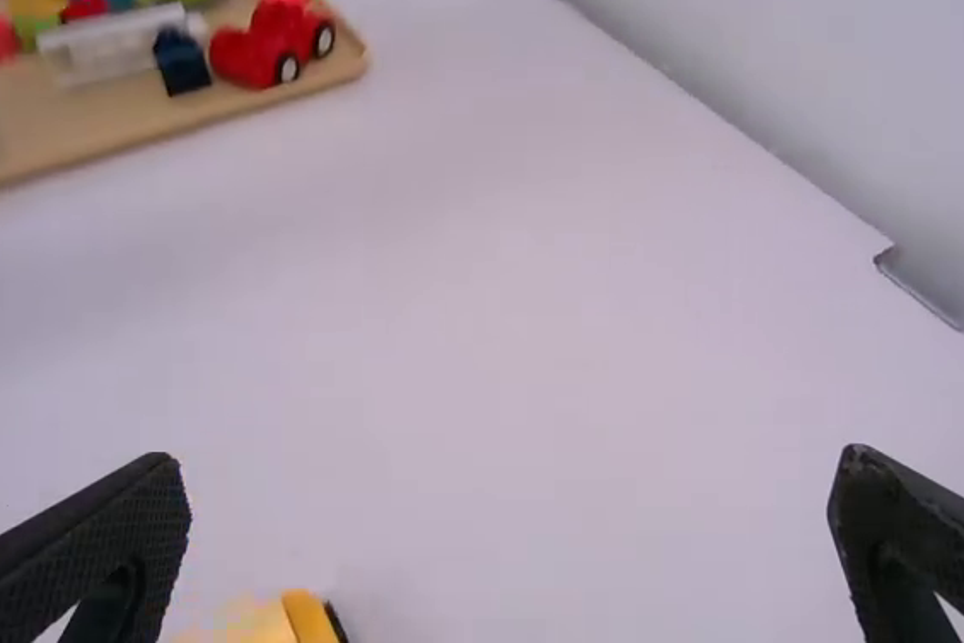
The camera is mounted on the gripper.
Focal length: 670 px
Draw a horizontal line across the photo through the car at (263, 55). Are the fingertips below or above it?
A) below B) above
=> A)
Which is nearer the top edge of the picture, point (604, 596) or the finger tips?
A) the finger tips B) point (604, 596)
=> A)
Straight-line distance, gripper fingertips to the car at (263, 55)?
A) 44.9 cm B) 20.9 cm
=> A)
